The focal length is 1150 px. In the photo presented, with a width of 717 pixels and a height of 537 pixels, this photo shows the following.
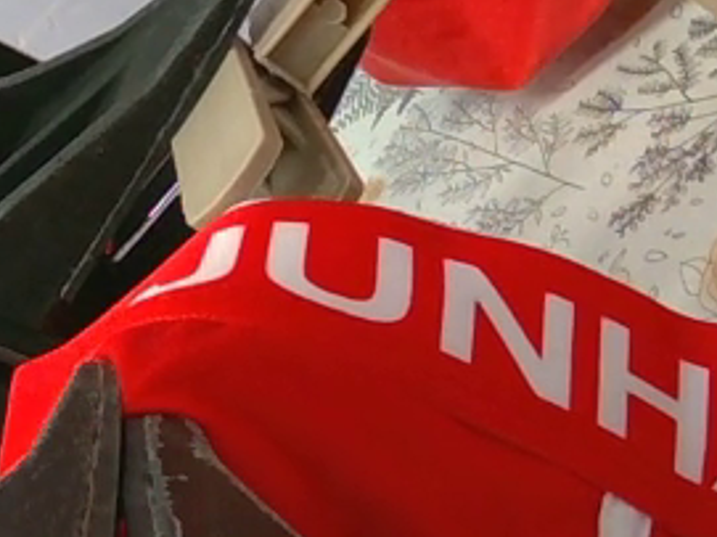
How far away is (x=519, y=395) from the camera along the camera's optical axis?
157 mm

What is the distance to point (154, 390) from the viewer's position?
5.31 inches

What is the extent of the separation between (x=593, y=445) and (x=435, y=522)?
0.025 meters

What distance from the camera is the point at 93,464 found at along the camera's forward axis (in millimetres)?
102

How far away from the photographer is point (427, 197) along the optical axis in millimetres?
512

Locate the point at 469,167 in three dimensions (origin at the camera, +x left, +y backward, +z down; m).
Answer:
(-0.044, -0.501, -0.043)

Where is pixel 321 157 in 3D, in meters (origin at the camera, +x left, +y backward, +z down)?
(0.007, -0.199, -0.019)

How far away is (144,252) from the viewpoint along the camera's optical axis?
0.221 m

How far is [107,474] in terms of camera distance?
0.100 meters

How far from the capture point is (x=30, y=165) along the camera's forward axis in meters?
0.220

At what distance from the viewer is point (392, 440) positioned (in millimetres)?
150

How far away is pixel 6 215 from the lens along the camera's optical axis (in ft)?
0.654

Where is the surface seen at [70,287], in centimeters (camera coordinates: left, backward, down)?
(5.4, -20.8, 0.3)
